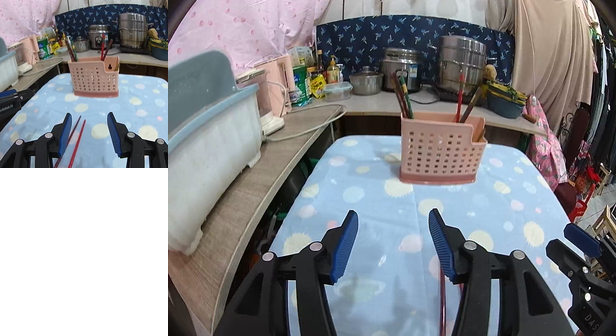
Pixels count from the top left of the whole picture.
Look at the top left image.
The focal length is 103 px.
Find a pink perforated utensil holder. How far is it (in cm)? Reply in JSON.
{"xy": [94, 80], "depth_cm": 37.5}
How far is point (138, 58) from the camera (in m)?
0.694
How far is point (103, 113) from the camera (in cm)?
33.3
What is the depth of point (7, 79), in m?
0.397
